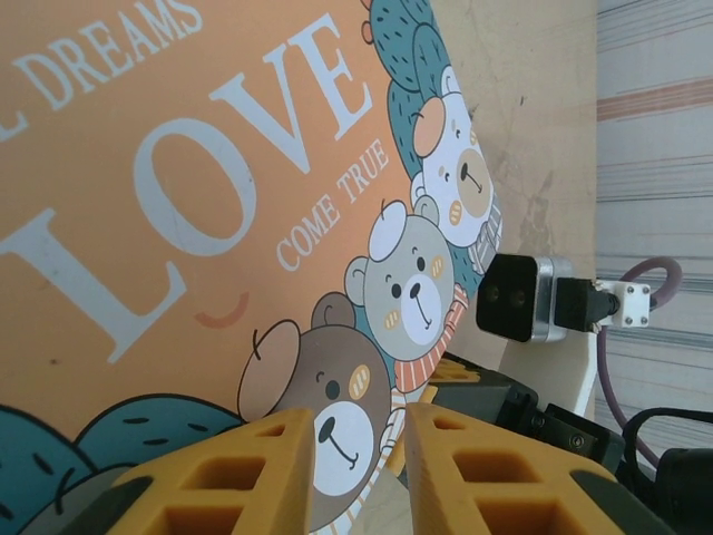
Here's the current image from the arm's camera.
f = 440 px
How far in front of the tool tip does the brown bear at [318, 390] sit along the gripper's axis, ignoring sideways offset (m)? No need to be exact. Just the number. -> 0.01
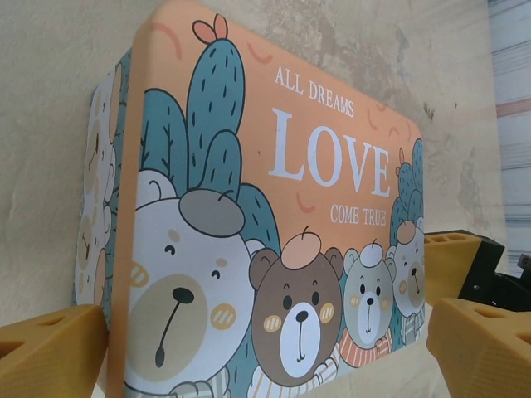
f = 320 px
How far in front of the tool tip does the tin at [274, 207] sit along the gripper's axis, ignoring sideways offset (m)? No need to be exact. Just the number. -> 0.03
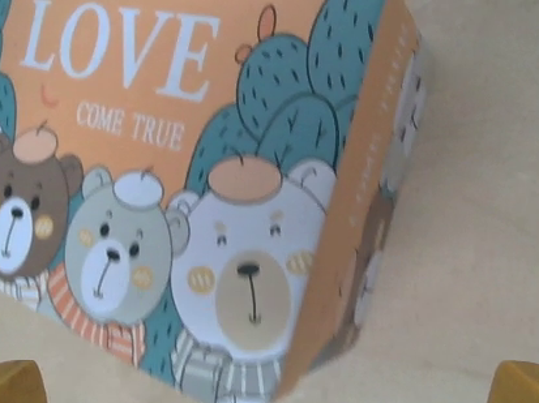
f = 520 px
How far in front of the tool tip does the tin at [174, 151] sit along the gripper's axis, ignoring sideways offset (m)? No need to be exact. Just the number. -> 0.07
